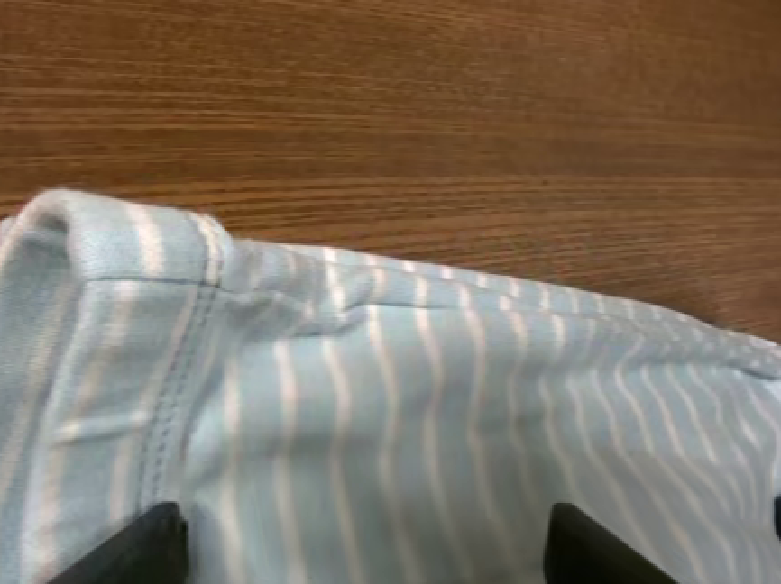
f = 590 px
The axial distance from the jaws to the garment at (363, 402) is 3.3cm.
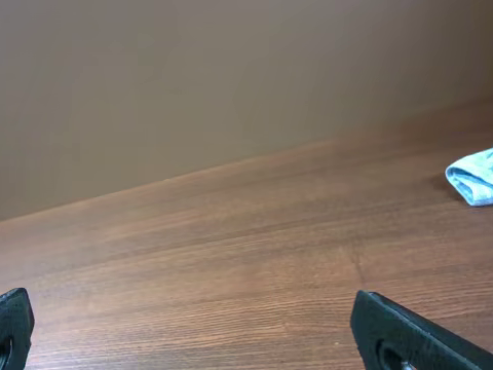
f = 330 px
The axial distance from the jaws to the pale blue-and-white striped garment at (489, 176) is 24.1cm.
